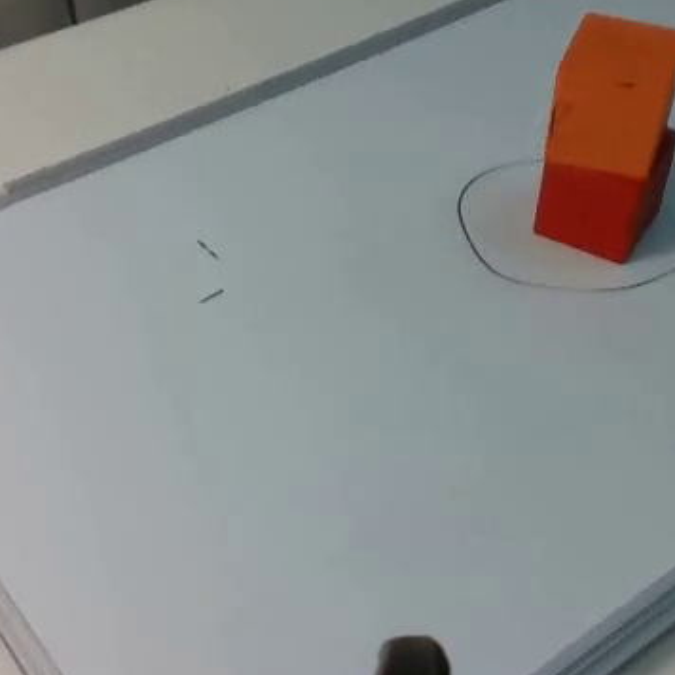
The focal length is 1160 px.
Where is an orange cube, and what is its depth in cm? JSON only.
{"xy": [620, 90], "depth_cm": 51.4}
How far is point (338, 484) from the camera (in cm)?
48.7
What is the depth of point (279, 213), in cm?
60.6
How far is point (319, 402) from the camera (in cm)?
51.7
